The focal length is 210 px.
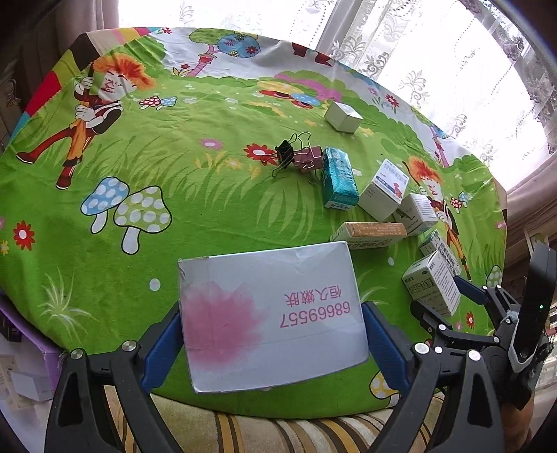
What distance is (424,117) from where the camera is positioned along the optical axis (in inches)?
16.52

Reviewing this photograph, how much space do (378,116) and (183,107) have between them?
1.266ft

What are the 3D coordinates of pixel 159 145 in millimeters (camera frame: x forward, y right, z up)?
(199, -128, 106)

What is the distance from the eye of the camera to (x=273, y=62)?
1.154 feet

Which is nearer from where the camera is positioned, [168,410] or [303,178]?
[168,410]

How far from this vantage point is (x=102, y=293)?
12.5 cm

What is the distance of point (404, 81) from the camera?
1.241 ft

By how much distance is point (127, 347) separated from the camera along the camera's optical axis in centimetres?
6.4

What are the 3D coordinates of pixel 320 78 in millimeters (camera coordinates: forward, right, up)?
(361, 99, 350)

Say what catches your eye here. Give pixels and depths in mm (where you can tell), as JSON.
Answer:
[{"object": "striped cushion", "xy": [279, 432]}, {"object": "green cartoon cloth", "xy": [174, 215], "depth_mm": 170}, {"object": "small silver box", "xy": [343, 116], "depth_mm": 273}]

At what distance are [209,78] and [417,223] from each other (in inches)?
15.81

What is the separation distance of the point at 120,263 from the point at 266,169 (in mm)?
169

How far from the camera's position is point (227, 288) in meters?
0.093

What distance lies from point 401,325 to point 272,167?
0.722 feet

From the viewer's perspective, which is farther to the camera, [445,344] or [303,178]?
[303,178]

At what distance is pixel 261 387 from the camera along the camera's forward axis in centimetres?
7.9

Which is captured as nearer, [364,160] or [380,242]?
[380,242]

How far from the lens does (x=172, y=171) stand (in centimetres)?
18.7
